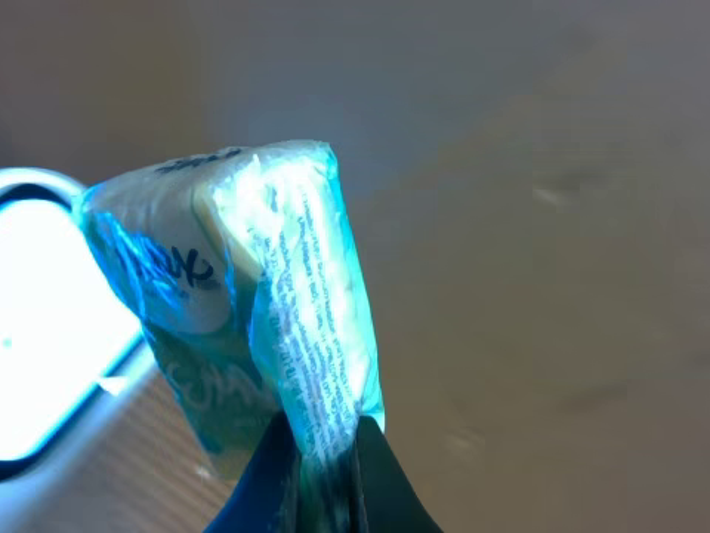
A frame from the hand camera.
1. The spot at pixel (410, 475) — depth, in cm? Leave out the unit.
28.9
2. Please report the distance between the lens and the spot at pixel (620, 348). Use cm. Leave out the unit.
21.1
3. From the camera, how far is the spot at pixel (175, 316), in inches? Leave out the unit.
3.2
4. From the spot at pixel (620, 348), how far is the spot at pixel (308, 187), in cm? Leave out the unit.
18.8
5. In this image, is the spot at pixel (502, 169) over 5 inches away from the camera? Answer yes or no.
Yes
